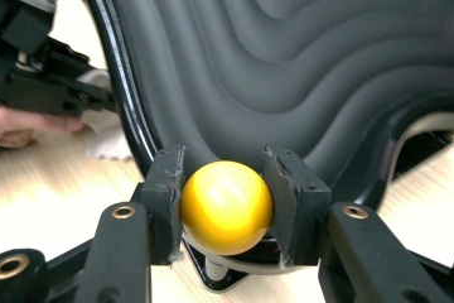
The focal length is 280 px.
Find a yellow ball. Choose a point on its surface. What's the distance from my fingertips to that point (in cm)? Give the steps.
Where the fingertips would meet: pixel (221, 167), depth ≈ 11.2 cm
Yellow ball: pixel (225, 200), depth ≈ 8.6 cm
Forward = object depth - fingertip depth = 8.6 - 11.2 = -2.6 cm
Right of the fingertips ≈ -0.1 cm
Down from the fingertips ≈ 0.9 cm
Total distance = √(forward² + right² + down²) = √((-2.6)² + (-0.1)² + 0.9²) = 2.8 cm
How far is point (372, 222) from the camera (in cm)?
6.5
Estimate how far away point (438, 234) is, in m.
0.220
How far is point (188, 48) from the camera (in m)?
0.176
